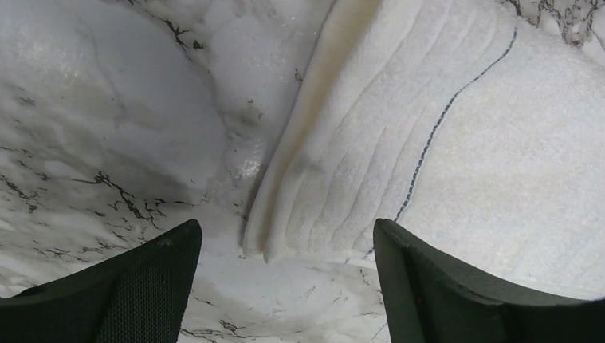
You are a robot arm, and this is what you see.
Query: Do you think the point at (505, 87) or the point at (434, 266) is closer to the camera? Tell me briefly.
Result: The point at (434, 266).
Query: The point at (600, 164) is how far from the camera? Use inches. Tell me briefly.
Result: Looks like 9.0 inches.
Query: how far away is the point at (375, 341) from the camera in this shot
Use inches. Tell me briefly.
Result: Around 10.3 inches.
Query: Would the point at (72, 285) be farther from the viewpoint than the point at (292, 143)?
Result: nope
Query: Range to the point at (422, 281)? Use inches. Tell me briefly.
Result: That's 3.5 inches.
